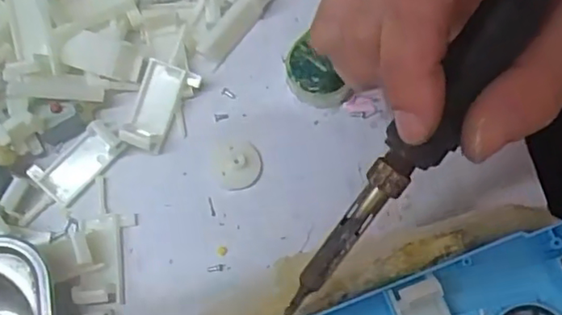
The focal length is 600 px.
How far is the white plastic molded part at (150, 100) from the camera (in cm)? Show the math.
Opposite edges: (171, 65), (136, 148)
Real size ≈ 4.2 cm
Size in the image = √((171 - 136)² + (148 - 65)²) = 90 px
Distance = focal length · real size / size in the image = 600 · 4.2 / 90 = 28.0 cm
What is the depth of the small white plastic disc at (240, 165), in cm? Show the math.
Opposite edges: (237, 140), (237, 191)
Real size ≈ 2.4 cm
Size in the image = 191 - 140 = 51 px
Distance = focal length · real size / size in the image = 600 · 2.4 / 51 = 28.2 cm
